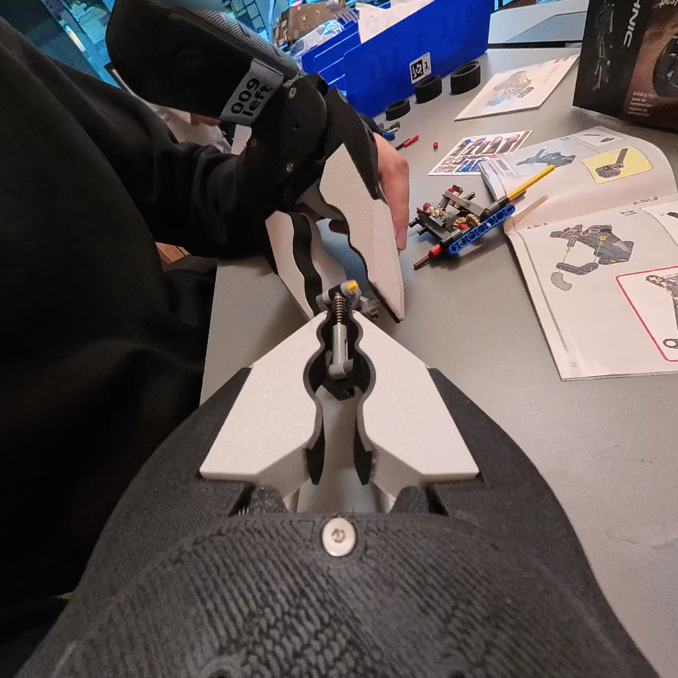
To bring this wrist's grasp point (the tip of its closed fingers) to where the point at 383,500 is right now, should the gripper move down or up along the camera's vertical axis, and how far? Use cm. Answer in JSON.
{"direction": "down", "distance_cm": 9.9}

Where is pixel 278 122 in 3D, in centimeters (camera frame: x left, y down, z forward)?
(3.8, -13.7, 18.1)

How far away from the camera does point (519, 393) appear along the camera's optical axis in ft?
0.510

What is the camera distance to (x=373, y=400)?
8.2cm

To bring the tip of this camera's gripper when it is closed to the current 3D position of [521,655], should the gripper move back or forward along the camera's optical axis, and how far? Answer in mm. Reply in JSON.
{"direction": "back", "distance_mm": 115}

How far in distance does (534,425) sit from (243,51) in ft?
0.781

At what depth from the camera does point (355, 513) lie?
15.0cm

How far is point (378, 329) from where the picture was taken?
0.375 ft

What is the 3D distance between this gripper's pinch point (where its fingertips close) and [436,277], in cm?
11.8

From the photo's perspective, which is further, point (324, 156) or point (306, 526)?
point (324, 156)

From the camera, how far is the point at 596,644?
0.131ft

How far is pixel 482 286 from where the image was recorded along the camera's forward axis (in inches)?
8.23

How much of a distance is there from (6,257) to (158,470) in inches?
9.76

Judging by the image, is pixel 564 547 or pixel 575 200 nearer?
pixel 564 547

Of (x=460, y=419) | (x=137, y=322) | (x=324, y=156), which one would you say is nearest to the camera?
(x=460, y=419)

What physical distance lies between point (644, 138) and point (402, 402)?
0.343m

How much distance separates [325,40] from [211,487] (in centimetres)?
110.5

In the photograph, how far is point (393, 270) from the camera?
15.5 cm

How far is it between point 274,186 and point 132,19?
88 mm

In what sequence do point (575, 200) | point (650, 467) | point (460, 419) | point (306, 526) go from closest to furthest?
1. point (306, 526)
2. point (460, 419)
3. point (650, 467)
4. point (575, 200)

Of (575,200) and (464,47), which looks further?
(464,47)

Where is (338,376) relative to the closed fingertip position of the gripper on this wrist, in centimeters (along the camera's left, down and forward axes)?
(0.0, 3.1, -3.2)

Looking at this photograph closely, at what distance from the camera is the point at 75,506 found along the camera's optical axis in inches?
8.63

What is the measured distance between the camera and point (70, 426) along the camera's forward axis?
0.719ft

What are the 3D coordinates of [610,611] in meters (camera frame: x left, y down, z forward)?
(-0.043, 0.043, 0.045)

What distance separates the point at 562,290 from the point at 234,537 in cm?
21.7

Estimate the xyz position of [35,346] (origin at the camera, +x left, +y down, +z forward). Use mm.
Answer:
(222, 5, 208)
